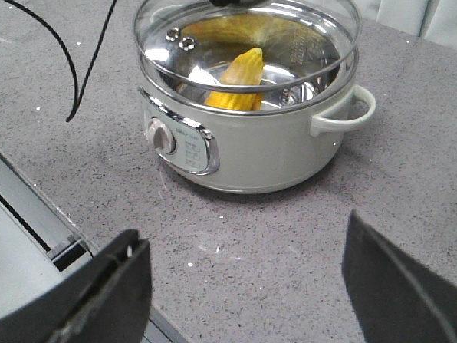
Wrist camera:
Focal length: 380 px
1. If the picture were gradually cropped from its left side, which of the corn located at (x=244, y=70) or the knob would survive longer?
the corn
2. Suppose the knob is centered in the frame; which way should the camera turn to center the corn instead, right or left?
right
